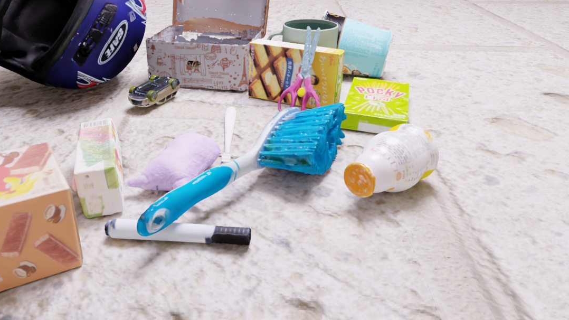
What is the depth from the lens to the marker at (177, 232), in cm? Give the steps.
Opposite edges: (104, 228), (251, 235)
Physical size across the line of sight ≈ 13.0 cm
Size in pixels = √((251 - 104)² + (235 - 228)²) = 147 px
Focal length ≈ 480 px
Distance from the camera = focal length · physical size / size in pixels = 480 · 13.0 / 147 = 42.4 cm
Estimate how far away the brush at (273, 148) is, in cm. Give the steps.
Opposite edges: (142, 214), (342, 143)
Physical size across the line of sight ≈ 22.0 cm
Size in pixels = √((342 - 142)² + (214 - 143)²) = 212 px
Distance from the camera = focal length · physical size / size in pixels = 480 · 22.0 / 212 = 49.8 cm
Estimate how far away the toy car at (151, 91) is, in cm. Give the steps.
Opposite edges: (131, 103), (177, 79)
Physical size across the line of sight ≈ 7.8 cm
Size in pixels = √((177 - 131)² + (103 - 79)²) = 52 px
Distance from the camera = focal length · physical size / size in pixels = 480 · 7.8 / 52 = 72.0 cm
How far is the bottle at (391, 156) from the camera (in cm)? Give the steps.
Opposite edges: (345, 185), (433, 140)
Physical size across the line of sight ≈ 10.1 cm
Size in pixels = √((433 - 345)² + (185 - 140)²) = 99 px
Distance from the camera = focal length · physical size / size in pixels = 480 · 10.1 / 99 = 49.0 cm
